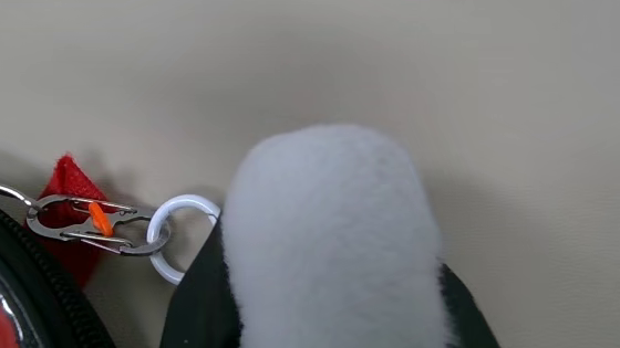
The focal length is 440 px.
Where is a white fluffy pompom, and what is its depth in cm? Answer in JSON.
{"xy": [327, 255], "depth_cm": 6.0}
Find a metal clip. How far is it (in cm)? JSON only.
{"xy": [88, 224], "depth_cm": 11.6}
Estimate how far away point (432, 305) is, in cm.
6.2
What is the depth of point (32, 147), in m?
0.14
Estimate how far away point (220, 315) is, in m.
0.06
